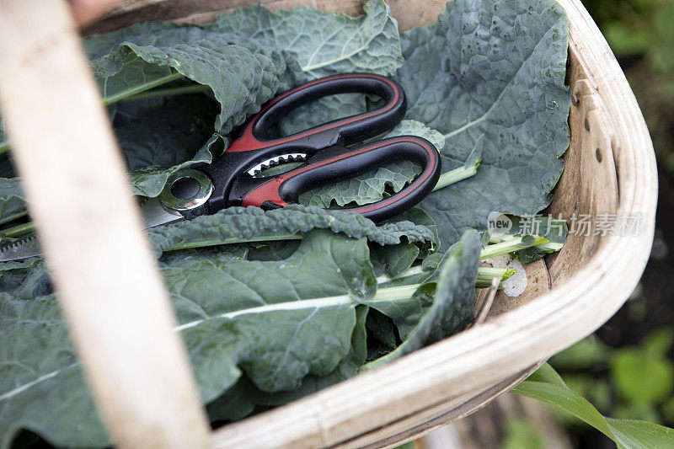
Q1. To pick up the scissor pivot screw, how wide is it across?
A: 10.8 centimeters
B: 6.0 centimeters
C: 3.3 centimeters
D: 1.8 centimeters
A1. D: 1.8 centimeters

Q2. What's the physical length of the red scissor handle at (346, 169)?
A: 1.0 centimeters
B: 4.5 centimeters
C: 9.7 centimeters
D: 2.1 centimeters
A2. C: 9.7 centimeters

